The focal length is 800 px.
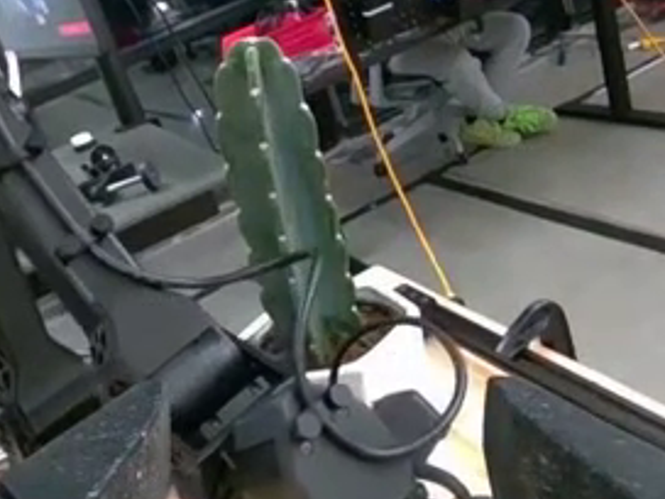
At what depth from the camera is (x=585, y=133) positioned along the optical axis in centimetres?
375.7

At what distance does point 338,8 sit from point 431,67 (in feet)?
4.410

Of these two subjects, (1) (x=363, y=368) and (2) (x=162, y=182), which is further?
(2) (x=162, y=182)

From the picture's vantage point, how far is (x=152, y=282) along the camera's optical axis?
431 millimetres

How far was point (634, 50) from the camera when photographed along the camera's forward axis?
456.6 centimetres

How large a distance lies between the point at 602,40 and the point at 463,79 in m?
0.611

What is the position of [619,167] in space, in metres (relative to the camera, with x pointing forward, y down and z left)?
(3.316, -0.325, -1.138)

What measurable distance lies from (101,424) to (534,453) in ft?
0.159

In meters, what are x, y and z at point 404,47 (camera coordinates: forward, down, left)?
(2.718, -0.673, -0.231)

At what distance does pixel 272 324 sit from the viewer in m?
0.612

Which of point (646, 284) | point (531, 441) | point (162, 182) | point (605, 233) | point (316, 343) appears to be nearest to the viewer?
point (531, 441)

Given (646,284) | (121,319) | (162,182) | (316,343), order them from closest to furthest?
1. (121,319)
2. (316,343)
3. (162,182)
4. (646,284)

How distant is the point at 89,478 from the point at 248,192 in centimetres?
46.3

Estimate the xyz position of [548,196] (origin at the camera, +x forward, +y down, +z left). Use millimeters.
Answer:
(3252, -205, -844)

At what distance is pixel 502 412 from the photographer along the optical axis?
0.331ft

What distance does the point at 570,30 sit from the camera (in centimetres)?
517.6

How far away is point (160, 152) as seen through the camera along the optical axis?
1218 mm

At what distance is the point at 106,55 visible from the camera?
3.309 feet

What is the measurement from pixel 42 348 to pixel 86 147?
0.875 m

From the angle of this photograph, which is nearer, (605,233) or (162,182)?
(162,182)

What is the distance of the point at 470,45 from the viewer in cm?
384.8

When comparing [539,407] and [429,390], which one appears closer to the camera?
[539,407]

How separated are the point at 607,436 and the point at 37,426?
55.4cm
